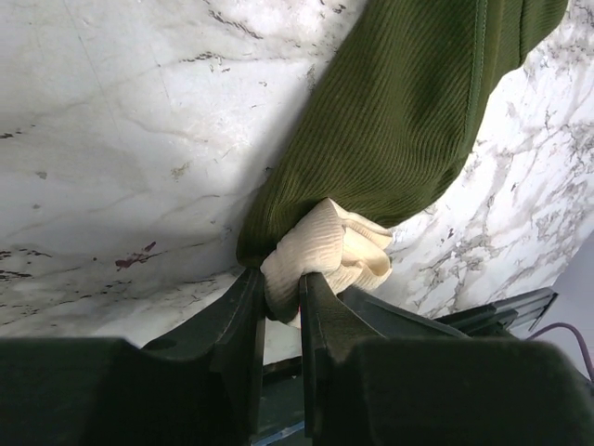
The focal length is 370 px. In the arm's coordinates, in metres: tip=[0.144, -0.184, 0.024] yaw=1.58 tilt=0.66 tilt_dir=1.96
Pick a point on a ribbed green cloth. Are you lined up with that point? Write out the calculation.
Ribbed green cloth: at (382, 141)
Where the gripper would land if lowered straight down: (263, 253)
Offset right in the picture ≈ 0.049 m
Offset up in the picture ≈ 0.045 m
Picture right, in the arm's axes = (cos(yaw), sin(yaw)) = (cos(1.58), sin(1.58)) = (-0.009, 1.000)
Picture up, in the arm's axes = (-sin(yaw), cos(yaw)) = (-1.000, -0.009)
Move = offset right × picture right + offset up × picture up = 0.049 × (-0.009, 1.000) + 0.045 × (-1.000, -0.009) = (-0.045, 0.049) m
Goal = tip + move = (0.144, -0.184) + (-0.045, 0.049) = (0.099, -0.135) m
Length of the move = √((-0.045)² + 0.049²) = 0.067 m
Lined up (within 0.02 m)? 0.067 ≥ 0.02, so no
